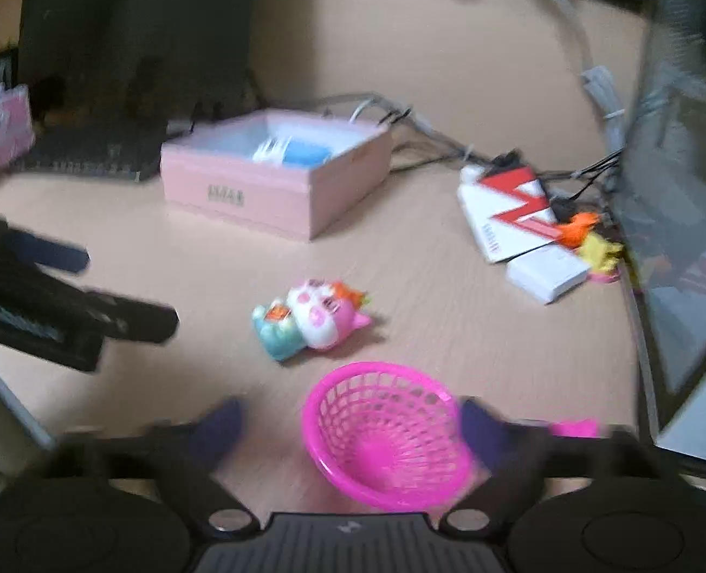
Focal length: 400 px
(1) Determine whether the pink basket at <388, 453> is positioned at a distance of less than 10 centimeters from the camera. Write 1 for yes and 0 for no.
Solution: 0
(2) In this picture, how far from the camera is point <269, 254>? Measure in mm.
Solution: 351 millimeters
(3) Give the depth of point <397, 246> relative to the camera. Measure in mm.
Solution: 374 millimeters
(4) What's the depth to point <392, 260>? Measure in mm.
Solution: 352 millimeters
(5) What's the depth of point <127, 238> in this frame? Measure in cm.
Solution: 37.1 centimeters
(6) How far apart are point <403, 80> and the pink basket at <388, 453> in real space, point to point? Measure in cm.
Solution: 52.2 centimeters
